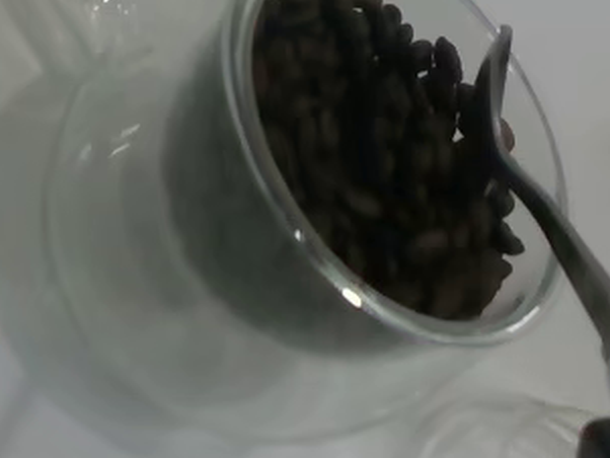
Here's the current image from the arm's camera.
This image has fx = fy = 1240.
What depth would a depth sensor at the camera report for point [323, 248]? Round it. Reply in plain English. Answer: The camera is separated from point [323, 248] by 22cm.
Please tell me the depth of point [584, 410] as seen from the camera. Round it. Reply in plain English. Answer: The depth of point [584, 410] is 36cm.
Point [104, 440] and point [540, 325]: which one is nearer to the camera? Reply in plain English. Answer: For point [104, 440] versus point [540, 325], closer to the camera is point [104, 440].
